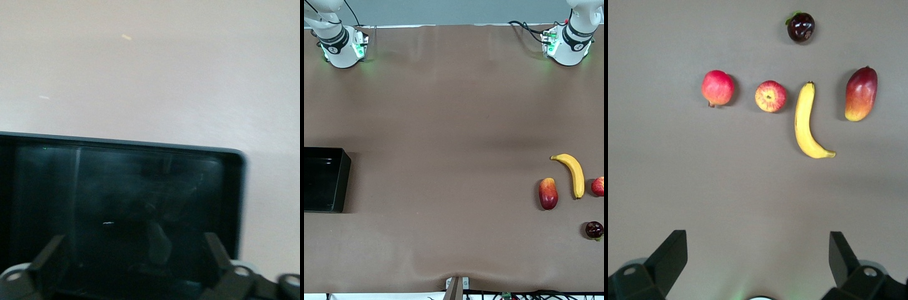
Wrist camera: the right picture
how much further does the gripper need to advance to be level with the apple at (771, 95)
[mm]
approx. 395 millimeters

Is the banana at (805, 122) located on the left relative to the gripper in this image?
nope

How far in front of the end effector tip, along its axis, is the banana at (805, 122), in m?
approx. 0.421 meters

